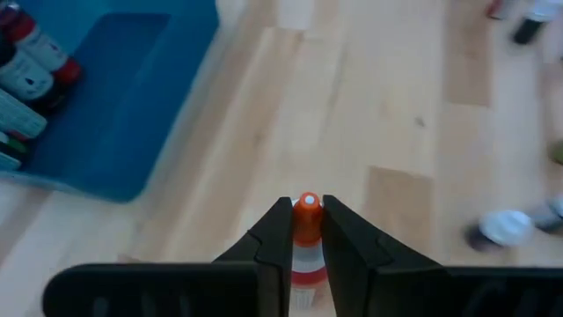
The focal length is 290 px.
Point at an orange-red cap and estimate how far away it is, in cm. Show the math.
Location: (308, 210)
Endpoints: (307, 192), (307, 246)
Span in the image = 246 - 192 = 54 px
Actual span: about 2.0 cm
Depth = focal length * actual span / span in the image = 290 * 2.0 / 54 = 10.7 cm
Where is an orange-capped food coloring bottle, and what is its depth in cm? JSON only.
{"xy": [310, 281], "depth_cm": 11.9}
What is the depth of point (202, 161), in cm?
24.6
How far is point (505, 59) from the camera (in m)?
0.255
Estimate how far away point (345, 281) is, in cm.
7.5
